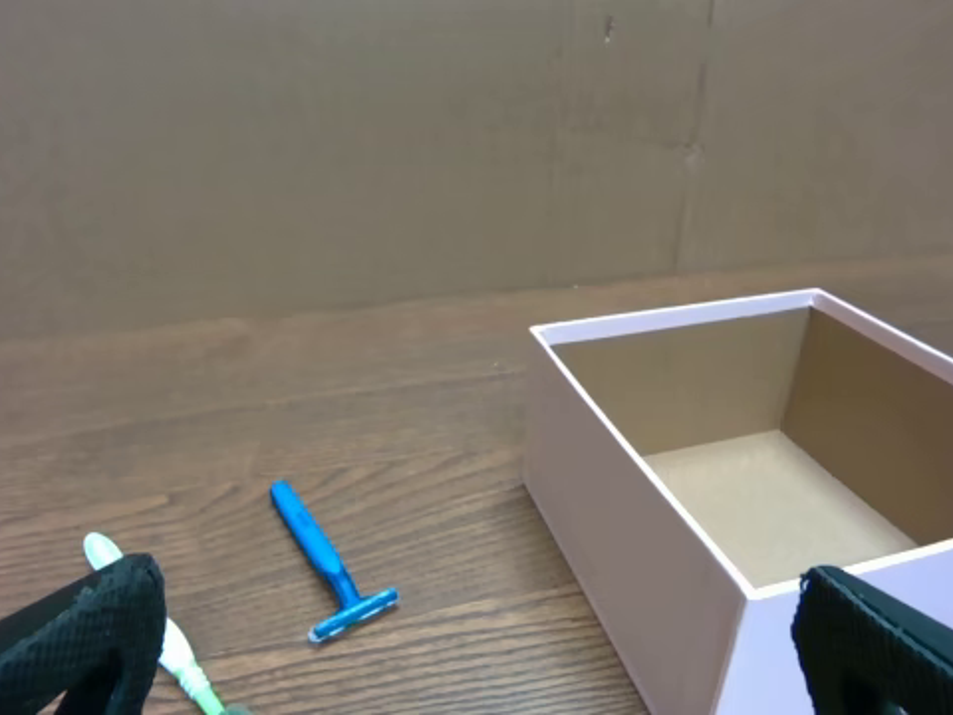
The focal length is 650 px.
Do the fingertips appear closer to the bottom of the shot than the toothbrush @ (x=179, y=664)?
no
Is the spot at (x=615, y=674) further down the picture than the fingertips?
yes
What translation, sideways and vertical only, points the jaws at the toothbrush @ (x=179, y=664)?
left by 127 mm / down by 159 mm
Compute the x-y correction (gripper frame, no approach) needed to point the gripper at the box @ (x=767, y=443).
right by 184 mm / down by 161 mm
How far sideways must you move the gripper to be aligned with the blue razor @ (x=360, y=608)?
left by 56 mm
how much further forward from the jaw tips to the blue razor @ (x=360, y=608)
143 mm
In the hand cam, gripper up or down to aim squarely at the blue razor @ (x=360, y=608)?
down
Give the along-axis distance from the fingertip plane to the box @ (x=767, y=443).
282 mm
